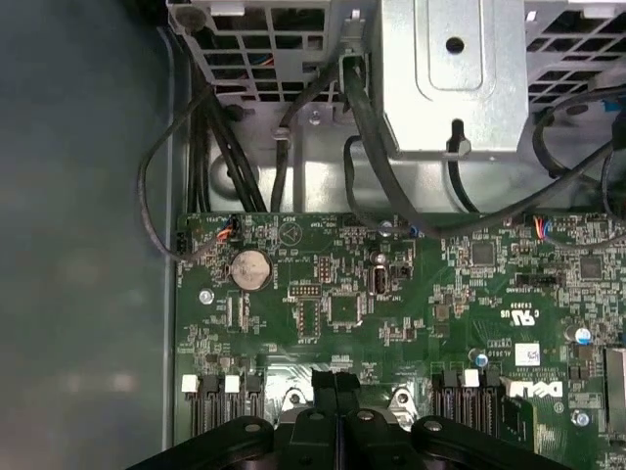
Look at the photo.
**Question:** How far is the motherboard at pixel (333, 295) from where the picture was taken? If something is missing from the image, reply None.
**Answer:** roughly 0.207 meters

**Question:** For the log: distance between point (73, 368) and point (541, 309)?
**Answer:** roughly 0.217 meters

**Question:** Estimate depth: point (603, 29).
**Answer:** roughly 0.151 meters

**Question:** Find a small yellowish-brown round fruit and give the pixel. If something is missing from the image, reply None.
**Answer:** None

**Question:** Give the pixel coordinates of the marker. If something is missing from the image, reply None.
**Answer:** None

